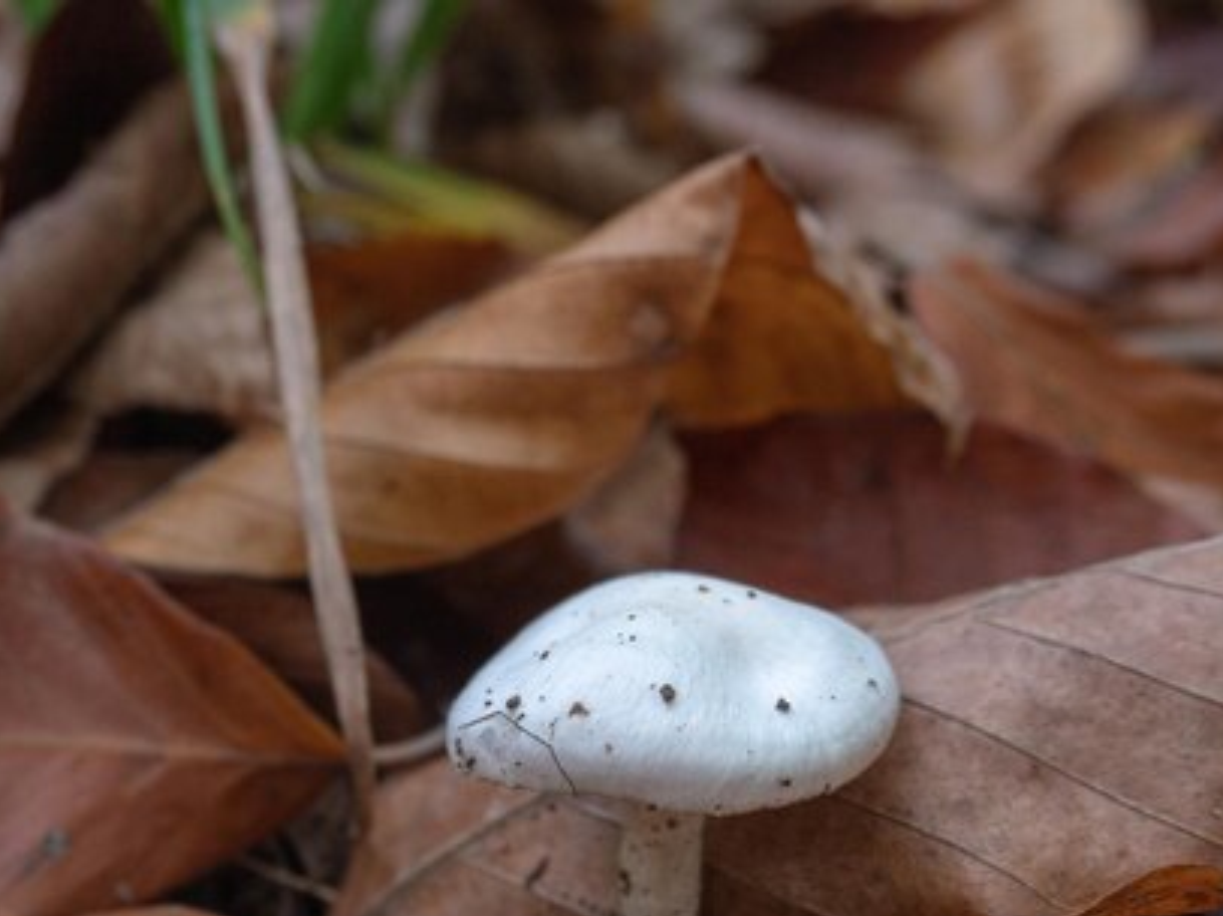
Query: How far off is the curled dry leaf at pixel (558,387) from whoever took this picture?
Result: 24.5 centimeters
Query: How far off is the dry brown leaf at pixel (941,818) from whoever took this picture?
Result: 20.4 centimeters
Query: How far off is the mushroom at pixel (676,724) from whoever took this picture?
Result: 19.2 centimeters
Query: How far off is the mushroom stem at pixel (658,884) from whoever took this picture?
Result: 21.0 centimeters
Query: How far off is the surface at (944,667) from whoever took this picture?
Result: 21.2 centimeters
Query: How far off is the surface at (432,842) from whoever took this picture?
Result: 22.5 centimeters
